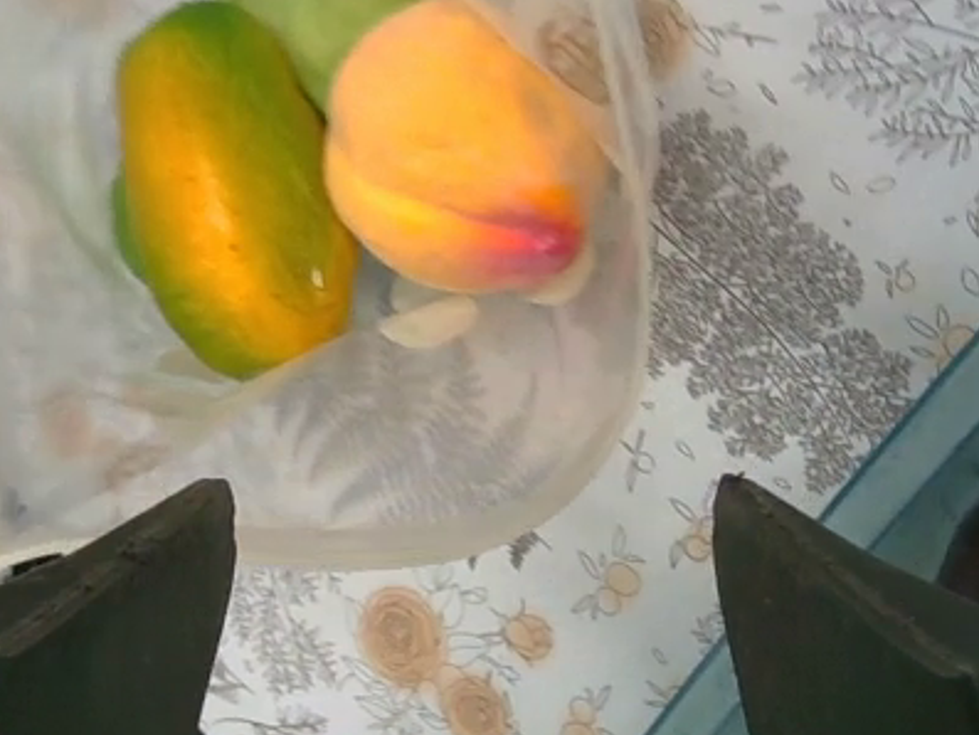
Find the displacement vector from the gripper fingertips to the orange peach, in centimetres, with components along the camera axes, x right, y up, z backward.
(-0.2, 7.2, -9.4)
